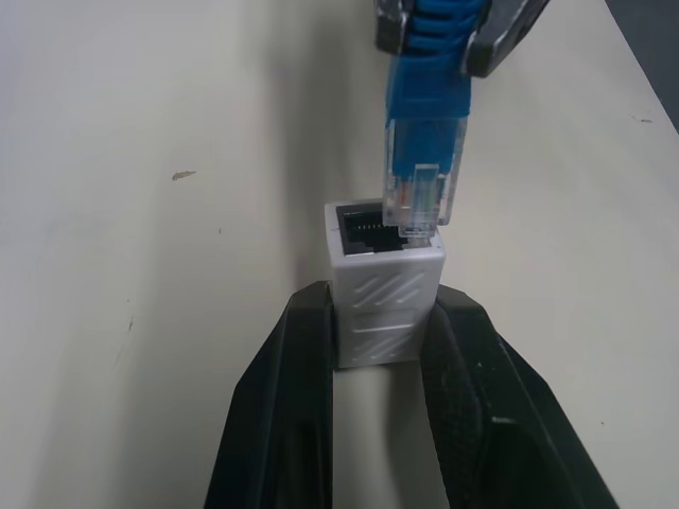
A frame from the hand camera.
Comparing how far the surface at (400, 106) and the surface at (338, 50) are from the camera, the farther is the surface at (338, 50).
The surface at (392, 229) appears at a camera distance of 3.1 in.
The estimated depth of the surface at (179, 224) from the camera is 4.5 in.
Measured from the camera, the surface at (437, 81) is 2.4 in away.
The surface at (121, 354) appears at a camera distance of 3.7 in.
